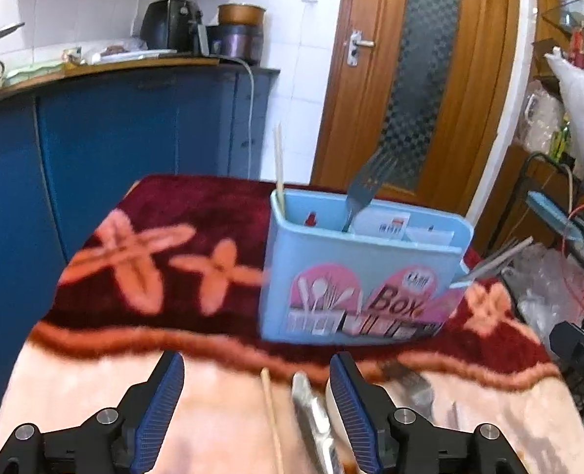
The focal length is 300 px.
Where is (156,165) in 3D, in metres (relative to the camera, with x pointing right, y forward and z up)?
(-0.398, 0.828, 0.225)

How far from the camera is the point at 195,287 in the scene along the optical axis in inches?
10.71

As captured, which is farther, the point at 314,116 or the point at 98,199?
the point at 314,116

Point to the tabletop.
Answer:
(81, 413)

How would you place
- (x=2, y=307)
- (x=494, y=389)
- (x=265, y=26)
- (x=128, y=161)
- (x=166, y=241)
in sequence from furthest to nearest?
(x=265, y=26) > (x=128, y=161) > (x=2, y=307) > (x=166, y=241) > (x=494, y=389)

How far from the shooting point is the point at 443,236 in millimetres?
279

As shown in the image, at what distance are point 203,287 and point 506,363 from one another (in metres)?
0.335

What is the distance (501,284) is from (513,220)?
51.3cm

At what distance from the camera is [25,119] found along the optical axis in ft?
1.215

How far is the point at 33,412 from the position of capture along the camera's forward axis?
12.6 cm

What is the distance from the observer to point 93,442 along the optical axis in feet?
0.167

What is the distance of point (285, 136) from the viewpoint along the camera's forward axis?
1.575 metres

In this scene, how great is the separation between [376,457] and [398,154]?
150.7 cm

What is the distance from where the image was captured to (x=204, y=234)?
0.345 meters

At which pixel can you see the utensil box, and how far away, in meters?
(359, 280), 0.209 meters

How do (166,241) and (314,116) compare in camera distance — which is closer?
(166,241)

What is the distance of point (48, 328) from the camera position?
0.190 meters

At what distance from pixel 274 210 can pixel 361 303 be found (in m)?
0.094

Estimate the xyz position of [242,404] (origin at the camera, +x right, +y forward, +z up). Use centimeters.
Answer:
(-3.2, 18.1, -11.3)
